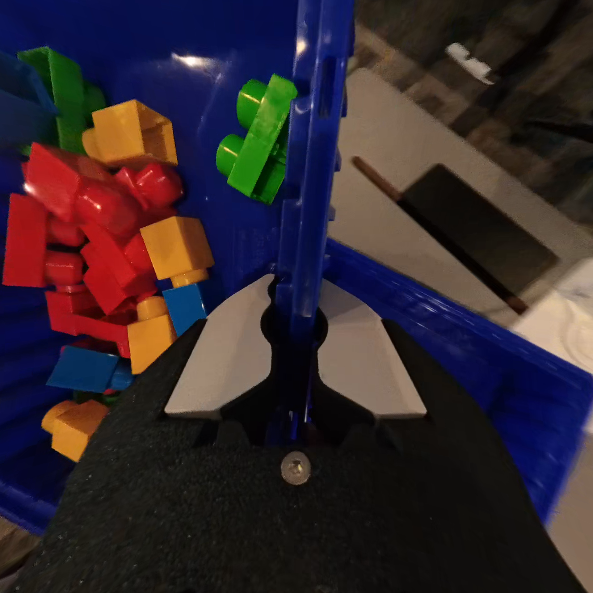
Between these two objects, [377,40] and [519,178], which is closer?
[519,178]

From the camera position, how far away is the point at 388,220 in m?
0.45

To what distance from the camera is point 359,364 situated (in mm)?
75

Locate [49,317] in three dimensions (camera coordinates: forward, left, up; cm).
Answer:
(20.6, 20.4, -1.7)

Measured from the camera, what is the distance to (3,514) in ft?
0.58

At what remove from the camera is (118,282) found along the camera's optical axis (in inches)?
6.85

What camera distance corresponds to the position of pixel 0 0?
14.3 cm

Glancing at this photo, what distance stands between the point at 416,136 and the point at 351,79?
19.3 centimetres

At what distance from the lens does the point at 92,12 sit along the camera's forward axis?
145mm

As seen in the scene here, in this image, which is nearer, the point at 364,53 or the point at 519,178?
the point at 519,178

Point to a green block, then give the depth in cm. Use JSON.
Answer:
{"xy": [256, 141], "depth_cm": 11.9}

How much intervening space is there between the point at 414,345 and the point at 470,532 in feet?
0.16

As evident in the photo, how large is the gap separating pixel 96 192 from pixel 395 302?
361 millimetres

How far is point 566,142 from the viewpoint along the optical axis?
47.28 inches

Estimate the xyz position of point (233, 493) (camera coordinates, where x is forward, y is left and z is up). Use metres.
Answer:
(0.045, 0.011, -0.036)

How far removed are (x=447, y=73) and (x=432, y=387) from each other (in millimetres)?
1943

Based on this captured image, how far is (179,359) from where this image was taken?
3.02 inches

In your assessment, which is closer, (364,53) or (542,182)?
(542,182)
